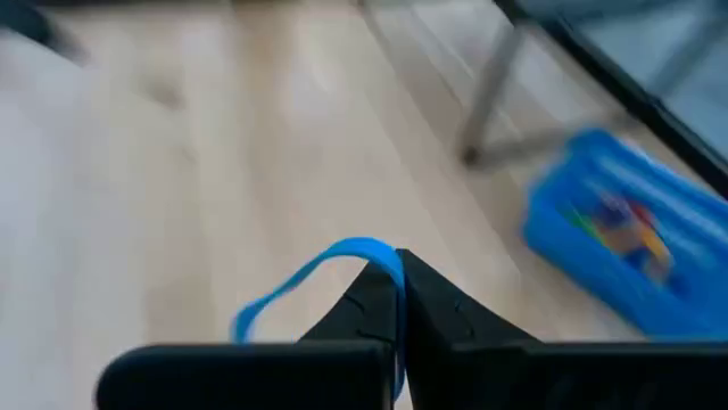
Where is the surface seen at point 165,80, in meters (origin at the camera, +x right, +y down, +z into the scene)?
(-0.216, -0.135, 0.403)

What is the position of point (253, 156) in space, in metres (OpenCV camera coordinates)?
(-0.103, -0.044, 0.350)

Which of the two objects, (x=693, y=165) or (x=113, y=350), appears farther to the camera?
(x=693, y=165)

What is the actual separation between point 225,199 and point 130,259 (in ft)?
0.28

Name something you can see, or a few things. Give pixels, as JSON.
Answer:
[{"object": "blue basket", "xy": [620, 244]}]

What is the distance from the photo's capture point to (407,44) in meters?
0.47

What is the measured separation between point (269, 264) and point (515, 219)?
21.7 cm

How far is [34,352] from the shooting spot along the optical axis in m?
0.24

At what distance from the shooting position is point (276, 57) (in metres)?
0.44

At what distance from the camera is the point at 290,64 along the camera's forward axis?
43.2 centimetres

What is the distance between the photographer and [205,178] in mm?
332

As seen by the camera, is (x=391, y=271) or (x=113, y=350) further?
(x=113, y=350)

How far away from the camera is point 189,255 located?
289 mm

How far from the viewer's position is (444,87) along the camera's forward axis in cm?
42.8

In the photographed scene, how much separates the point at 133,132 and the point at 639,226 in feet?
1.50

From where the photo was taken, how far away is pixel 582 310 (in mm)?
286

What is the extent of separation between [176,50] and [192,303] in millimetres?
316

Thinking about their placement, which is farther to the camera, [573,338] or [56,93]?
[56,93]
